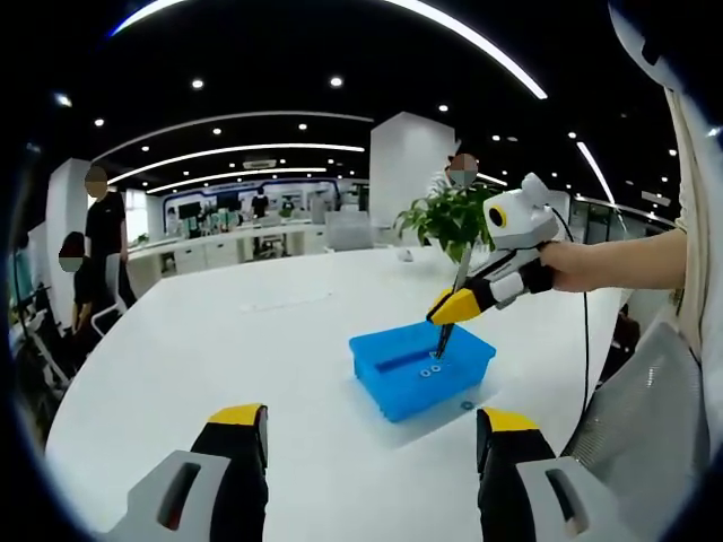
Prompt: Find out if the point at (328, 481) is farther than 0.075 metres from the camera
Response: yes

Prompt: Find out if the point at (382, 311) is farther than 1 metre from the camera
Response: no

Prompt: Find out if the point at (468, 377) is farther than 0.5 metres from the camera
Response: no

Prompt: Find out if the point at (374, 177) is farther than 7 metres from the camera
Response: no

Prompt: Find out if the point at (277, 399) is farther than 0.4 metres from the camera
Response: no

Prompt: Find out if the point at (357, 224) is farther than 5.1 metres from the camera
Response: no

